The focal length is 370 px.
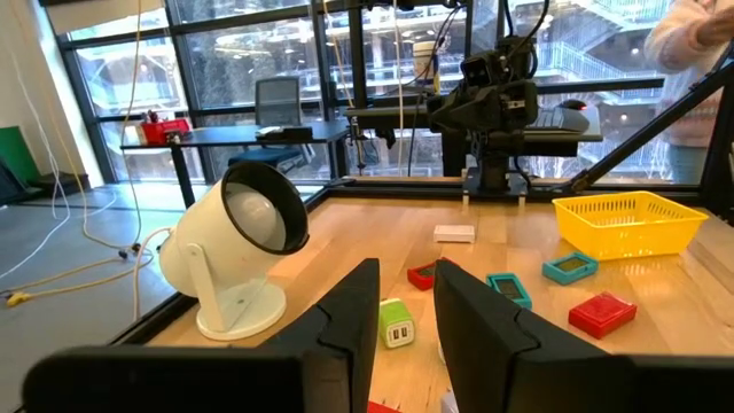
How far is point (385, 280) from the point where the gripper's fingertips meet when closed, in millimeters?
396

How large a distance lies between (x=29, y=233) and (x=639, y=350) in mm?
4571

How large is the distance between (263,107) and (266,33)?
68.7cm

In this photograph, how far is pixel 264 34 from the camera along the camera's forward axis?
10.628 ft

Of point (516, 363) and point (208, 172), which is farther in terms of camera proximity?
point (208, 172)

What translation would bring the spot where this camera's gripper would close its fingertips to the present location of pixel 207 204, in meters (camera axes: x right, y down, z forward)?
(-0.169, -0.025, 0.250)

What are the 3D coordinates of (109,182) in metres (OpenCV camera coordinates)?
(-3.013, -0.318, 4.246)

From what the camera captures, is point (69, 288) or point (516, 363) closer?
point (516, 363)

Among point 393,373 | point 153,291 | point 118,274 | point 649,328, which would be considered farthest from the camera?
point 118,274

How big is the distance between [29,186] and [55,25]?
173.0 centimetres

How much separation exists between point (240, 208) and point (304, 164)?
9.299 ft

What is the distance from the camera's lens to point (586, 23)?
8.478 ft

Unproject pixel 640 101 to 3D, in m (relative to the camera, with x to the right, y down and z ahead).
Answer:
(1.990, -0.803, 2.707)

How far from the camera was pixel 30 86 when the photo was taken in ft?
12.505

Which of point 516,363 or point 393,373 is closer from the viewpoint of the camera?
point 516,363

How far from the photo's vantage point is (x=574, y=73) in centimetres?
272.4

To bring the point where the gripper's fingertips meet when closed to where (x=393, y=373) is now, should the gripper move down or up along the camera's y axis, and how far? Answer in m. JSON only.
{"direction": "down", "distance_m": 0.132}

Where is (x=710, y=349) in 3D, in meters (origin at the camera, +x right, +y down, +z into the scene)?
(0.311, 0.127, 0.337)

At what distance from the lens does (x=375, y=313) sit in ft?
0.285

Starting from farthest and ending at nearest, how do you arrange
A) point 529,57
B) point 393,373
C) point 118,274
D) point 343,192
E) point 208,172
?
point 208,172 > point 118,274 > point 343,192 > point 529,57 > point 393,373

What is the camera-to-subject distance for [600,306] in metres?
0.384

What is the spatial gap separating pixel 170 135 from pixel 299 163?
97.1cm

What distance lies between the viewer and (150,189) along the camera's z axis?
4000 millimetres

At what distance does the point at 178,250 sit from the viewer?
15.08 inches

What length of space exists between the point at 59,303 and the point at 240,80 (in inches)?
88.80

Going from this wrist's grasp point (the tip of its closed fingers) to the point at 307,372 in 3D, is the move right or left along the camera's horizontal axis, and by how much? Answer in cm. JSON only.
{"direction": "left", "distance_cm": 1.6}

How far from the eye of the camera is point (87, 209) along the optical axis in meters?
3.830
